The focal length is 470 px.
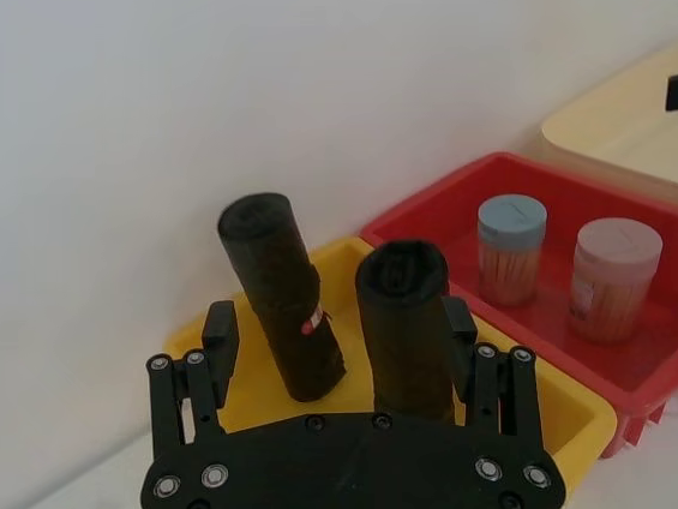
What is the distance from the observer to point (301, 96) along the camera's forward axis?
0.335 m

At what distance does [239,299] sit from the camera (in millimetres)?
359

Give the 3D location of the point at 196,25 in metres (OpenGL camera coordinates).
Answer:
(-0.085, 0.136, -0.277)

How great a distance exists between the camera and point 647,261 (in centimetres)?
29.7

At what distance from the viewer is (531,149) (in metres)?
0.506

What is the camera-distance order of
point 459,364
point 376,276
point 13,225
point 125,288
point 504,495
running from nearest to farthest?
point 504,495 < point 459,364 < point 376,276 < point 13,225 < point 125,288

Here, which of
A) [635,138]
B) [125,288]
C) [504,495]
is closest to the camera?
[504,495]

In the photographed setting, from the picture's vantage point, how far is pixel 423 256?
0.715 ft

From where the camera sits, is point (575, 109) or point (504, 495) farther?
point (575, 109)

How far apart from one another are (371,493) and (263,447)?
27mm

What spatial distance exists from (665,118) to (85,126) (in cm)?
62.4

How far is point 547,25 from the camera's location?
0.446m

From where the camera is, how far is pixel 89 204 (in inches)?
10.89

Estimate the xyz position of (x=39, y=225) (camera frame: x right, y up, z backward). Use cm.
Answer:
(-17.1, 1.7, -26.3)

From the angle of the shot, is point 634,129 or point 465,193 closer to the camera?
point 465,193

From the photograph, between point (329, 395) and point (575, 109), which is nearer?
point (329, 395)

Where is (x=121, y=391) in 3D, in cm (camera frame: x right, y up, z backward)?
(-15.9, -10.0, -33.9)

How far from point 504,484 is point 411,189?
356 millimetres

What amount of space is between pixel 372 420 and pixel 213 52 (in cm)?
25.4

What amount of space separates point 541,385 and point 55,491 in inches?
12.88

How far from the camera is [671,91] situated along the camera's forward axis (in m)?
0.268

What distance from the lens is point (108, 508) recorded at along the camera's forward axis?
0.306 metres
